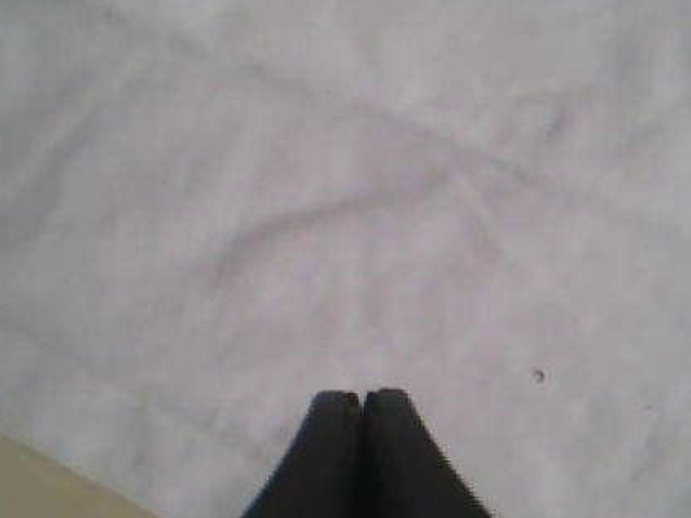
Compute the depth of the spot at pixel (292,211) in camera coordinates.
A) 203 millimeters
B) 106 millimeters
A
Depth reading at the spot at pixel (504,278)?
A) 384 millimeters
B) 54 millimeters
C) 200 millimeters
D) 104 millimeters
C
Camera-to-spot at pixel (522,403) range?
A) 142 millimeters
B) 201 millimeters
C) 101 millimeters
B
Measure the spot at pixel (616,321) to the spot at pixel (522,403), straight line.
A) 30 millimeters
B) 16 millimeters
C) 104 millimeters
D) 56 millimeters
A
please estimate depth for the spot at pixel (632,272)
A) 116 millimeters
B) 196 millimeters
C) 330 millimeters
B
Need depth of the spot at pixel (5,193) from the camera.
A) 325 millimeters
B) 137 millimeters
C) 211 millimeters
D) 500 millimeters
C
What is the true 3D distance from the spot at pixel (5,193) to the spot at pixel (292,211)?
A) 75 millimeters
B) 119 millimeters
A
